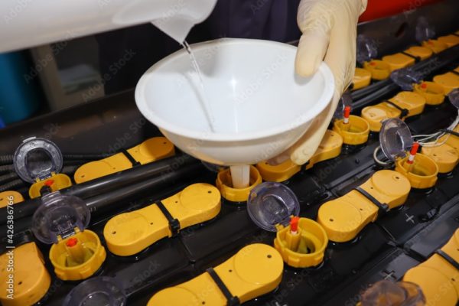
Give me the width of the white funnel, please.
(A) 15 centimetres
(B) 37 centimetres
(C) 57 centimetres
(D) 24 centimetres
A
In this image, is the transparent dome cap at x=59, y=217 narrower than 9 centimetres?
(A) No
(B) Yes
B
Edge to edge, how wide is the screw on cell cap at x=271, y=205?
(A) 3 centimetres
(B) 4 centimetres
B
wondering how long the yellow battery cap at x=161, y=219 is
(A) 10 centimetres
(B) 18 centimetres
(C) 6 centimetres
A
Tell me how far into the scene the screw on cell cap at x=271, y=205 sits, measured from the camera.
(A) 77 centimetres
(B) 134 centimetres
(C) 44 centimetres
C
